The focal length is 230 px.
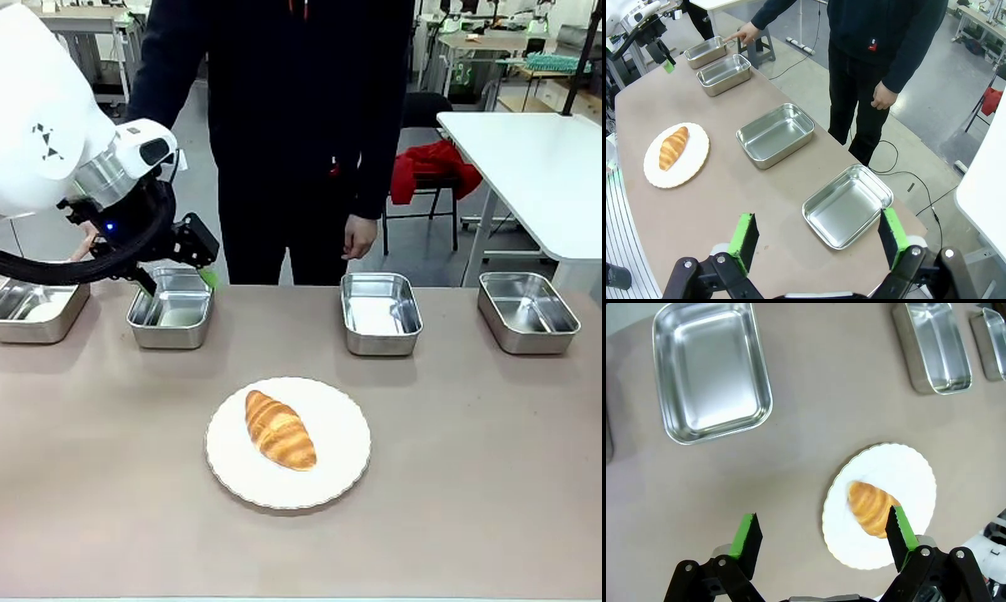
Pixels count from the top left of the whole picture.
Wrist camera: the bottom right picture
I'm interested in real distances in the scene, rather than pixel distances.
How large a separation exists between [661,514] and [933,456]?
0.468 meters

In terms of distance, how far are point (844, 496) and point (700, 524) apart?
21.7cm

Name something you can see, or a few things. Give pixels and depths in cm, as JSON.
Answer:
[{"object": "croissant", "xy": [872, 507], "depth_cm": 31.4}]

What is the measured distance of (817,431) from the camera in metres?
0.318

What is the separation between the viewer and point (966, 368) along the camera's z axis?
323 mm

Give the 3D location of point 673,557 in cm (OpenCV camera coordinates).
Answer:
(-20.6, 15.8, 28.7)

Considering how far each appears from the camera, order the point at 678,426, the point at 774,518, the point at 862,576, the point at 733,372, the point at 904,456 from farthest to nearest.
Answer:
the point at 862,576, the point at 904,456, the point at 774,518, the point at 733,372, the point at 678,426

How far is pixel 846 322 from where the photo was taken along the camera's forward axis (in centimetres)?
30.7

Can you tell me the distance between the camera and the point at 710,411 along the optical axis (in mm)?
278

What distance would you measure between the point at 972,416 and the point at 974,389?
0.063 m

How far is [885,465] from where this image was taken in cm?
34.2

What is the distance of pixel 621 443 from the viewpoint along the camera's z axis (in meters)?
0.250

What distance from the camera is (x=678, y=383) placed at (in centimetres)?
25.8

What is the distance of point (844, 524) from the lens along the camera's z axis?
0.338 m

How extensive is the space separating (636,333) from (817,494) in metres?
0.373

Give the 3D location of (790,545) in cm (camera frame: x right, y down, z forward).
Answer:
(-2.4, 13.8, 33.0)

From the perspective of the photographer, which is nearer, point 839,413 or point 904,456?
point 839,413
